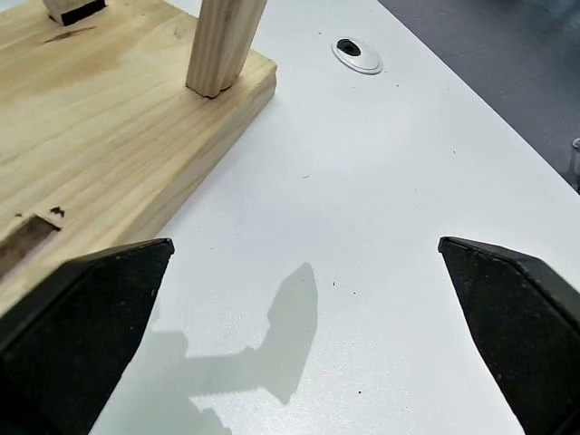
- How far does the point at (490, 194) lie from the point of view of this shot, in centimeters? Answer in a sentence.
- Seen from the camera, the point at (490, 194) lies at a depth of 25.3 cm.
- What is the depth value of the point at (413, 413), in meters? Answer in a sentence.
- The point at (413, 413) has a depth from the camera of 0.146 m.
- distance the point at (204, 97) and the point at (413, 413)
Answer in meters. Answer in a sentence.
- The actual distance between the point at (204, 97) and the point at (413, 413) is close to 0.216 m.
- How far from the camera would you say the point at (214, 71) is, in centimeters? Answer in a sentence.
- In camera coordinates, the point at (214, 71) has a depth of 15.5 cm.
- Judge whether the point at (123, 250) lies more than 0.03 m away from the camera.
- Yes
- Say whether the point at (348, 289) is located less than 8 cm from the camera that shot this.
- No
